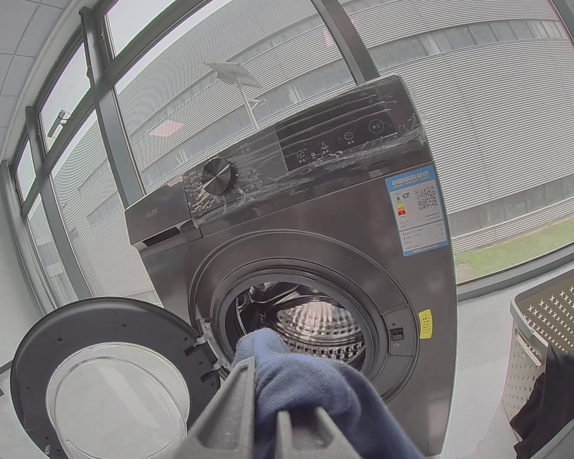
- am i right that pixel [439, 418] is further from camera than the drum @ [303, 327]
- no
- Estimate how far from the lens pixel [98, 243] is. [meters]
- 1.645 m
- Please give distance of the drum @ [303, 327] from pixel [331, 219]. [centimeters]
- 51.6 cm
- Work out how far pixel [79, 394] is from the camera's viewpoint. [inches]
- 9.9 in
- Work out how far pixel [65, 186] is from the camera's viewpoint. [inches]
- 65.9 in
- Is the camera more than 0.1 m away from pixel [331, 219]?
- yes
